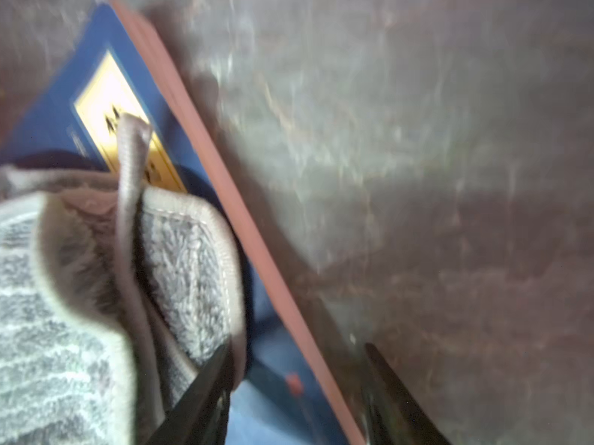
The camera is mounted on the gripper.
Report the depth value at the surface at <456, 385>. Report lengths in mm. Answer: Looks like 92 mm.
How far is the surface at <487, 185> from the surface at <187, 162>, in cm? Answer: They're about 10.6 cm apart.
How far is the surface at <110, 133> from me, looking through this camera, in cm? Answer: The camera is 10.3 cm from the surface at <110, 133>.
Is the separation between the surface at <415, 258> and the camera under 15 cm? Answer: Yes.
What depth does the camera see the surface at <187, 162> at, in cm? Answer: I'd say 9.3 cm.
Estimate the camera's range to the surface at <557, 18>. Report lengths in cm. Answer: It's roughly 7.7 cm from the lens.
